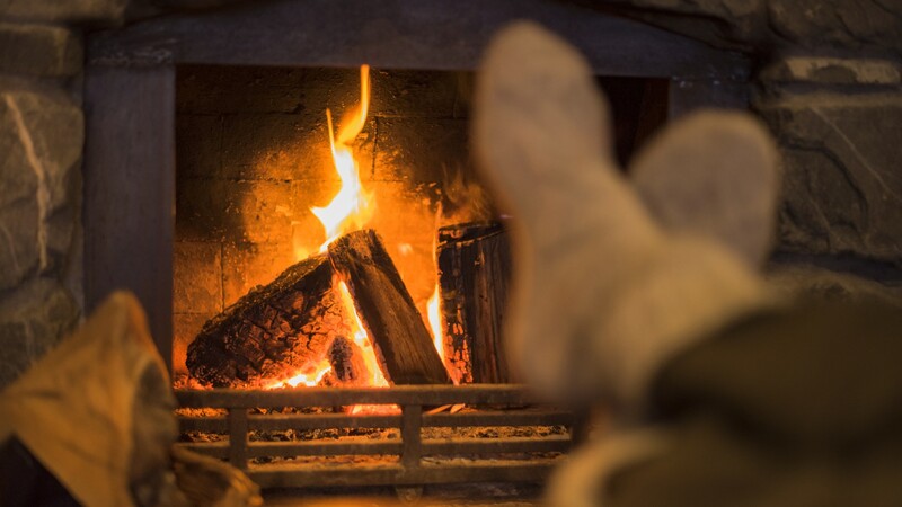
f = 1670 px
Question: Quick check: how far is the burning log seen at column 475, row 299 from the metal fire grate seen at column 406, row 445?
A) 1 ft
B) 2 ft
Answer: A)

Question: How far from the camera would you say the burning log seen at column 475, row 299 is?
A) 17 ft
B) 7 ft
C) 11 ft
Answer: B)

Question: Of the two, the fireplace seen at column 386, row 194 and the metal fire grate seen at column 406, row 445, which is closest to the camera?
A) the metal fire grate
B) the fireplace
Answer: A)

